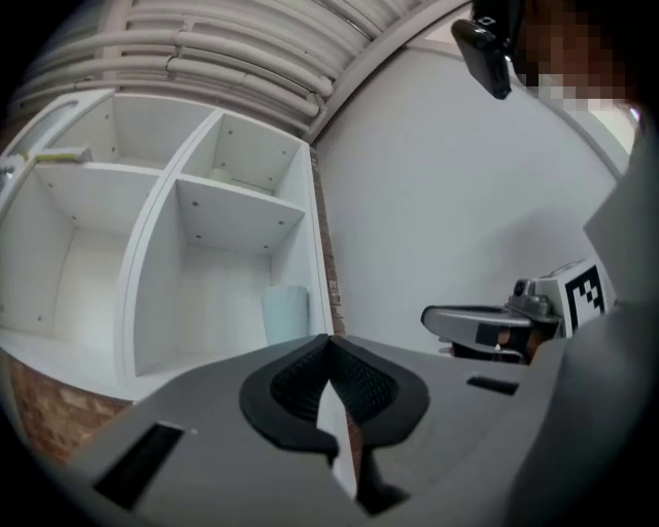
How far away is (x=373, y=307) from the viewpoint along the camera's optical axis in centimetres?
53.5

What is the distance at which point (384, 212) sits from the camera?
55.7 cm

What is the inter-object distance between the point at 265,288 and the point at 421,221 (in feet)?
1.704

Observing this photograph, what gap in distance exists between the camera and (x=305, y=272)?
0.286 metres

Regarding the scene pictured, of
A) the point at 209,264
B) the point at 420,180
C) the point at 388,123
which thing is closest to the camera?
the point at 209,264

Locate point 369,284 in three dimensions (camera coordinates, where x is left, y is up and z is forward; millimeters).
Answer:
(-148, -82, 565)

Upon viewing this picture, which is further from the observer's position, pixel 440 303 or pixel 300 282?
pixel 440 303

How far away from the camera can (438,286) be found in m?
0.383

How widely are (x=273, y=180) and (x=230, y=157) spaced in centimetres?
17.0

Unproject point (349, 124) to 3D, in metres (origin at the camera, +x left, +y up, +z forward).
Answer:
(-0.132, 0.913, 0.815)

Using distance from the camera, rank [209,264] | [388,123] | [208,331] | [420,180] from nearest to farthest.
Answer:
[208,331] → [209,264] → [420,180] → [388,123]

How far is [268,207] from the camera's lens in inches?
10.79

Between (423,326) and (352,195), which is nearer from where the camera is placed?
(423,326)

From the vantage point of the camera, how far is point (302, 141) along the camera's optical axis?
1.376 feet

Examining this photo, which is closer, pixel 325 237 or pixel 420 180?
pixel 420 180

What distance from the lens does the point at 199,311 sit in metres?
0.298

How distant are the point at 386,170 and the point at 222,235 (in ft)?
2.076

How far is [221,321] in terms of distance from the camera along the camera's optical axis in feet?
1.063

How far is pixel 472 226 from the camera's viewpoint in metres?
0.324

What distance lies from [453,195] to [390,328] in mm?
463

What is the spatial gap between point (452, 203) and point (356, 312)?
19.66 inches

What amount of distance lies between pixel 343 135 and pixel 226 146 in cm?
79.5

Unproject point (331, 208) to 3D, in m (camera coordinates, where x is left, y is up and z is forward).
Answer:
(-0.009, 0.294, 0.812)
